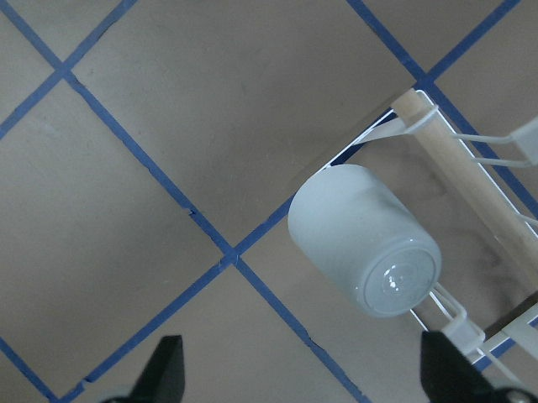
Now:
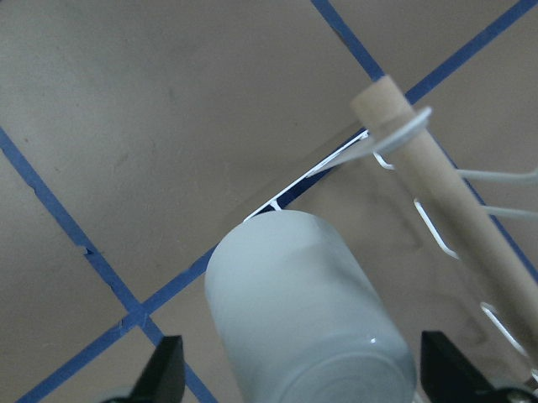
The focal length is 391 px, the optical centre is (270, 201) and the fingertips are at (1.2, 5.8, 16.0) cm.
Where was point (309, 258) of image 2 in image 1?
[366, 196]
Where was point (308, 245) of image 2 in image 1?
[364, 188]
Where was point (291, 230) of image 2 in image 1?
[350, 179]
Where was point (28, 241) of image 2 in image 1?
[147, 207]
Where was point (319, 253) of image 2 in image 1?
[372, 192]
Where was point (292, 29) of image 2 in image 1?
[334, 27]
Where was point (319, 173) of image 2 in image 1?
[362, 142]
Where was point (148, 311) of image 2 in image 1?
[239, 253]
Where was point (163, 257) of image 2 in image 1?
[247, 213]
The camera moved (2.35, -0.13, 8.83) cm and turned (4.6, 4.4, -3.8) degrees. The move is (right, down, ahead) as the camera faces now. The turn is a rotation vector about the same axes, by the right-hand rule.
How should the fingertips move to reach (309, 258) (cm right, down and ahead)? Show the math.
Same point in image 1: (366, 196)
Lens distortion: small
Without the rotation = (366, 196) rotated by (-4.6, -4.4, 3.8) degrees = (334, 233)
Parallax in x = 334 − 309 = 25 px
Pixels from centre = 334 − 270 = 64 px
Depth = (focal length × move right − pixels from centre × move ahead) ÷ parallax = (391 × 2.35 − 64 × 8.83) ÷ 25 = (918.85 − 565.12) ÷ 25 = 353.73 ÷ 25 = 14.1 cm
Right of the camera = (x − centre x) × depth ÷ focal length = (309 − 270) × 14.1 ÷ 391 = 1.4 cm
Down from the camera = (y − centre y) × depth ÷ focal length = (258 − 201) × 14.1 ÷ 391 = 2.1 cm
From the fingertips = (right, down, depth) − fingertips = (1.4, 2.1, 14.1) − (1.2, 5.8, 16.0) = (0.2, -3.7, -1.9) cm
Between the fingers? no
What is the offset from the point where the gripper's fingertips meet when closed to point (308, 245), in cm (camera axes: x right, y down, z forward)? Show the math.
Same point in image 1: (364, 188)
Lens distortion: small
Without the rotation = (364, 188) rotated by (-4.6, -4.4, 3.8) degrees = (332, 225)
Parallax in x = 332 − 308 = 24 px
Pixels from centre = 332 − 270 = 62 px
Depth = (focal length × move right − pixels from centre × move ahead) ÷ parallax = (391 × 2.35 − 62 × 8.83) ÷ 24 = (918.85 − 547.46) ÷ 24 = 371.39 ÷ 24 = 15.5 cm
Right of the camera = (x − centre x) × depth ÷ focal length = (308 − 270) × 15.5 ÷ 391 = 1.5 cm
Down from the camera = (y − centre y) × depth ÷ focal length = (245 − 201) × 15.5 ÷ 391 = 1.7 cm
From the fingertips = (right, down, depth) − fingertips = (1.5, 1.7, 15.5) − (1.2, 5.8, 16.0) = (0.3, -4.1, -0.5) cm
Between the fingers? no
